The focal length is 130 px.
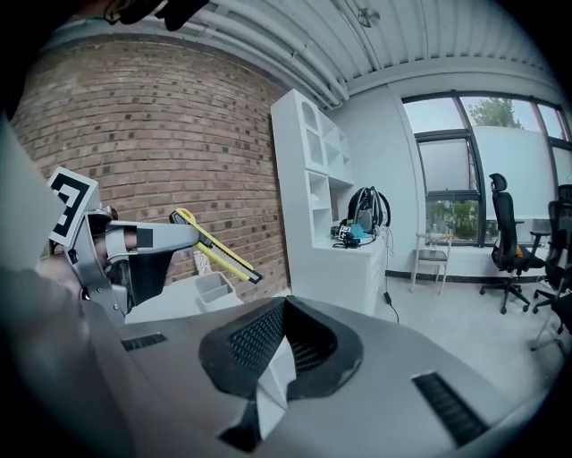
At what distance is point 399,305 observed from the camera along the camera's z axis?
99.9 cm

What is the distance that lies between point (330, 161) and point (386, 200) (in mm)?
636

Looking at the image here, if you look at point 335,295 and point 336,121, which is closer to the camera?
point 335,295

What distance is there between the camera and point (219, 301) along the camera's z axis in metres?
0.301

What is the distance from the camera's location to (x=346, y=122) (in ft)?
5.133

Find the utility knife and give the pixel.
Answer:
[220, 244]

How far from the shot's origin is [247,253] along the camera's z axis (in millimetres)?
857

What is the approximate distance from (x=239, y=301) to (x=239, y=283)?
51.7 cm

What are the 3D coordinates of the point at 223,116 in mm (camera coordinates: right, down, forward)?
(-412, -747, 687)

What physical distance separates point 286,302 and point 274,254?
3.096 feet

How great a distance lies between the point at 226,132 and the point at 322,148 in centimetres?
69.1

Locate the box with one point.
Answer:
(214,285)

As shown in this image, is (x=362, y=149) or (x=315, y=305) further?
(x=362, y=149)

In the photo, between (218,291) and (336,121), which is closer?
(218,291)

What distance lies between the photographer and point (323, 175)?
94.6 cm

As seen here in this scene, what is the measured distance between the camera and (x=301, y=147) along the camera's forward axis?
77.6 centimetres

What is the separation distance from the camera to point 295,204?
891mm

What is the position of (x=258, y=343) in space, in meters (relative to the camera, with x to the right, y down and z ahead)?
(-0.017, 0.070, 0.068)

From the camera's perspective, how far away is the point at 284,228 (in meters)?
1.097
